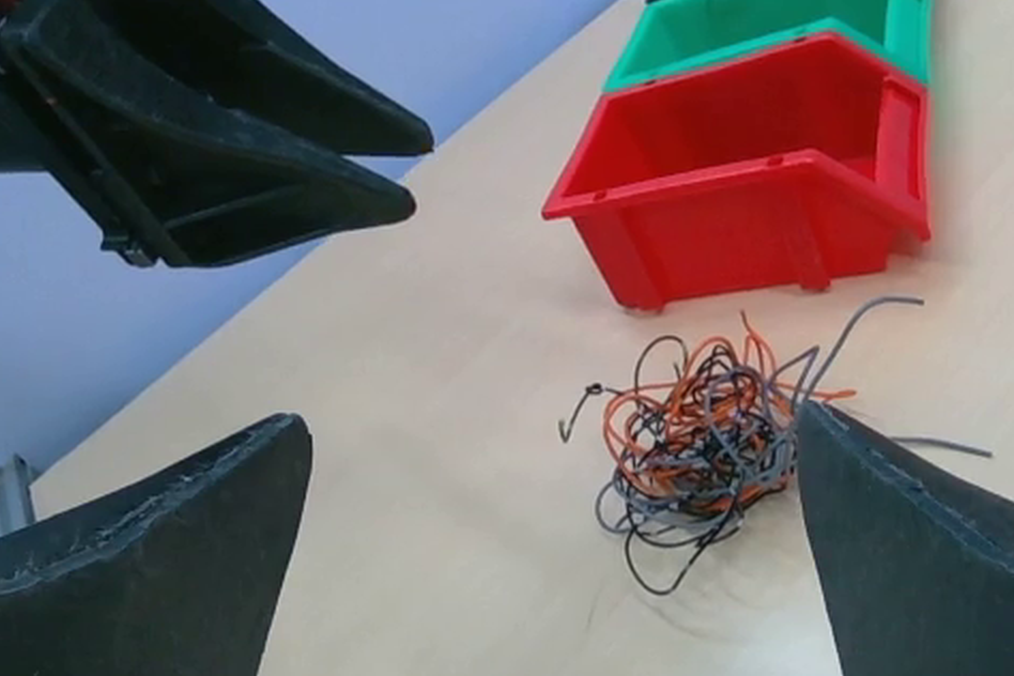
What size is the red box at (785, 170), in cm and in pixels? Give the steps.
True size ≈ 17.8 cm
Endpoints: (579, 229), (924, 131)
Size in pixels = √((924 - 579)² + (229 - 131)²) = 359 px
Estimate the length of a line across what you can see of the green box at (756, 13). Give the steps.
True size ≈ 18.2 cm
Endpoints: (643, 17), (929, 9)
Size in pixels = √((929 - 643)² + (17 - 9)²) = 286 px
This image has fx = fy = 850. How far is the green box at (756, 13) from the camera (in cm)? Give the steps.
Distance = focal length · true size / size in pixels = 850 · 18.2 / 286 = 54.1 cm
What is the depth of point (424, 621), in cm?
37.4
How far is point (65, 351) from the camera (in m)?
0.702
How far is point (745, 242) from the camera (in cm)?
41.7
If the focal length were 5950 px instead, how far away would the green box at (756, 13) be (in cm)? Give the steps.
Distance = focal length · true size / size in pixels = 5950 · 18.2 / 286 = 378.6 cm
